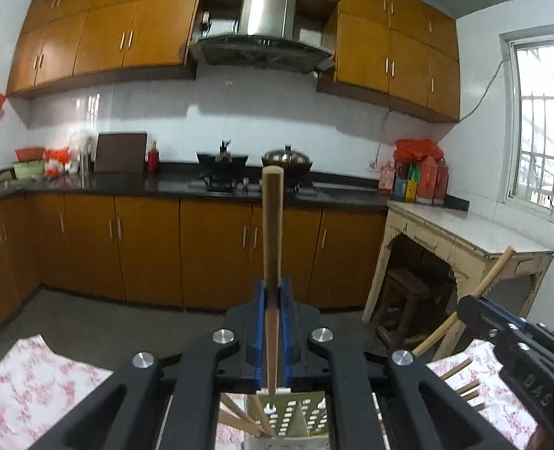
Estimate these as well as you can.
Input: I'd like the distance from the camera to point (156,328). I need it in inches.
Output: 50.4 in
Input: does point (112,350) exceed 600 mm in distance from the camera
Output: yep
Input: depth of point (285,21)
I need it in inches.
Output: 49.8 in
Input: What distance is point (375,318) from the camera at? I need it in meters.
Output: 1.580 m
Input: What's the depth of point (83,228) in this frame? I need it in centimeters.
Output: 119.9 cm
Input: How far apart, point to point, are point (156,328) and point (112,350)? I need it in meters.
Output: 0.307 m
